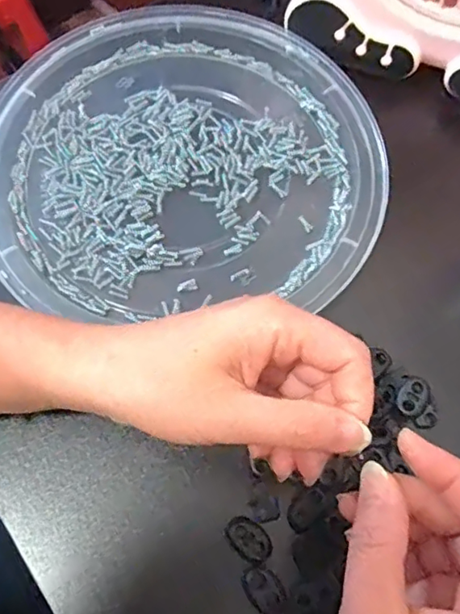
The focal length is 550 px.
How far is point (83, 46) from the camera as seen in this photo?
359mm

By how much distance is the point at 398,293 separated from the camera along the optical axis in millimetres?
417

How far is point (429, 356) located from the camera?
405mm

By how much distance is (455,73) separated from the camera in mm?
358

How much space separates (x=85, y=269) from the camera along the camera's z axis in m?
0.307

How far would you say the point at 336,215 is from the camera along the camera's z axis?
1.066 feet

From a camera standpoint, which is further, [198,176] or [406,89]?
[406,89]

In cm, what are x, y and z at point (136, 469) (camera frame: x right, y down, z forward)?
(-6.2, 10.8, 36.6)

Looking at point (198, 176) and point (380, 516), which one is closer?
point (380, 516)

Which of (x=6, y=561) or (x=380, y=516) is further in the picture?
(x=6, y=561)

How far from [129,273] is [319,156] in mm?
139

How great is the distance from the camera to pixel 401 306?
0.416 meters

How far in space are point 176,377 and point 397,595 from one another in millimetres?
105

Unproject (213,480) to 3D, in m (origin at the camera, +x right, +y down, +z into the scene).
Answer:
(-0.011, 0.117, 0.372)

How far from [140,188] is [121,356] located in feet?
0.477

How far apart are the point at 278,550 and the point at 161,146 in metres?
0.237

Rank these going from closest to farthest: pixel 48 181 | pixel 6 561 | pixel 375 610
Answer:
1. pixel 375 610
2. pixel 48 181
3. pixel 6 561

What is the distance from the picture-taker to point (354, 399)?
0.714 ft

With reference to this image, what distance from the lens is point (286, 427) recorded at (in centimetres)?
20.5

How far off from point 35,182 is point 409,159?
0.836 ft

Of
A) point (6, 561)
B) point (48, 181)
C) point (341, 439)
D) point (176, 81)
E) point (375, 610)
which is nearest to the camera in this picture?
point (375, 610)

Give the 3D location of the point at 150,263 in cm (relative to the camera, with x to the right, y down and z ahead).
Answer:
(-4.5, -2.5, 31.0)

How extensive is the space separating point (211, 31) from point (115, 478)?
306mm
